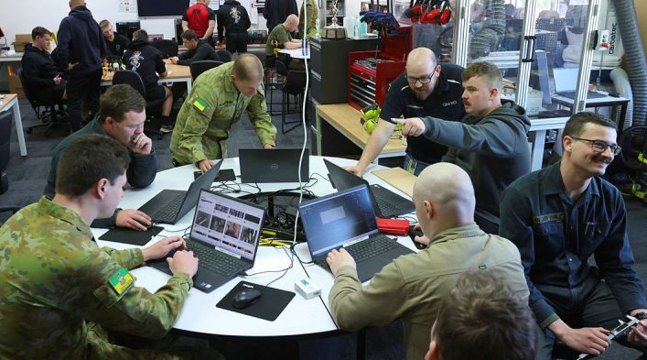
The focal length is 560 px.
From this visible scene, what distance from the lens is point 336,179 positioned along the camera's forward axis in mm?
2712

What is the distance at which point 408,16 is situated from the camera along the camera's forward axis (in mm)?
4338

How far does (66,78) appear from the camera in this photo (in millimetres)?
6694

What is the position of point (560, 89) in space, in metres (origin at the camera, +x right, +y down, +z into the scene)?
(2.05, -0.78, 4.92)

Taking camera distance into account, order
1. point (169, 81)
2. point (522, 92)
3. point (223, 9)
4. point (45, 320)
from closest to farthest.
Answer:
point (45, 320), point (522, 92), point (169, 81), point (223, 9)

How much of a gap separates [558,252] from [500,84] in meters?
0.92

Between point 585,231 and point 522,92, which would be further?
point 522,92

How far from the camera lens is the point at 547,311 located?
212 centimetres

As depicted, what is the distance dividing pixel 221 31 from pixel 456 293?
8.50m

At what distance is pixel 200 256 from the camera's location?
7.16 ft

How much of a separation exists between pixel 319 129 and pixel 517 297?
144 inches

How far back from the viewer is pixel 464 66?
4185 mm

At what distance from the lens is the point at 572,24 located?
4732 mm

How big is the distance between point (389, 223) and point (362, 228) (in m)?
0.17

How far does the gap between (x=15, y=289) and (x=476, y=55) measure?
370 centimetres

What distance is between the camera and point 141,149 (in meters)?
2.78

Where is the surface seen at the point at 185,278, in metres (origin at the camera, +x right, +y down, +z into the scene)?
(-0.48, 0.34, 1.94)

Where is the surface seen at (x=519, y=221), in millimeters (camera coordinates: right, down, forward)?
(758, 160, 2195)

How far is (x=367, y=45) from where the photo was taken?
15.2 ft

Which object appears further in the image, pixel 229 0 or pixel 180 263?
pixel 229 0

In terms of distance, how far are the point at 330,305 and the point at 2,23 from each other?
9.73m

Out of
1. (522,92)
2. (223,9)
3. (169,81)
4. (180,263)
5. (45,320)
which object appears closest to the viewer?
(45,320)

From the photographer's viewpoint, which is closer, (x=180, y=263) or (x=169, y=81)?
(x=180, y=263)
